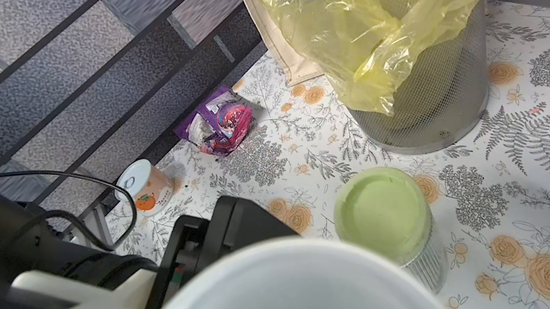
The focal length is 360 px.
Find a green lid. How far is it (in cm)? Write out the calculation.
Pixel: (383, 216)
Endpoints: (340, 191), (430, 231)
Span in pixels = sqrt((430 - 340)^2 + (231 - 191)^2) = 98 px
Actual span ≈ 8.0 cm
Depth = focal length * actual span / span in pixels = 360 * 8.0 / 98 = 29.4 cm
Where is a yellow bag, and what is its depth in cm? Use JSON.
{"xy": [336, 22], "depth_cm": 30.6}
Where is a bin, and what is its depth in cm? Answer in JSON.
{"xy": [430, 94], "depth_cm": 39.5}
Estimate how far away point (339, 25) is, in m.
0.306
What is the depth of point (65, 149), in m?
0.649
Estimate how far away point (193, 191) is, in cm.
62.4
